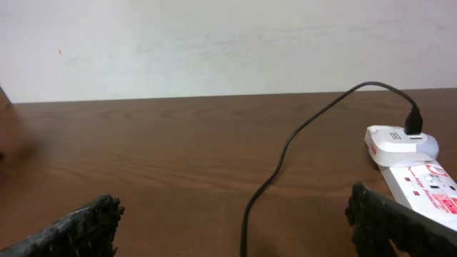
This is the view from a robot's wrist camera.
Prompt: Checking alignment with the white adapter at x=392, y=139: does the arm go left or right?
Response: Right!

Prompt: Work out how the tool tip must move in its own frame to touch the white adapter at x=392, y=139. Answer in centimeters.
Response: The gripper should go 21 centimeters right, 6 centimeters down and 19 centimeters forward.

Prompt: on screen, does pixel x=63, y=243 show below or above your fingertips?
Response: In the image, pixel x=63, y=243 is below the fingertips.

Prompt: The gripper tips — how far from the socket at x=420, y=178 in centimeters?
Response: Estimated at 30 centimeters.

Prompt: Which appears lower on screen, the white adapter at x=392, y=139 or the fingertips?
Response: The fingertips are lower in the photo.

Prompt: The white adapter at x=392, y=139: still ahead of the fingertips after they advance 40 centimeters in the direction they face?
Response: No

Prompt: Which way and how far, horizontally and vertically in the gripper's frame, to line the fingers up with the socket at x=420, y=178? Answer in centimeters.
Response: The alignment correction needed for the socket at x=420, y=178 in the gripper's frame is 23 centimeters right and 10 centimeters down.

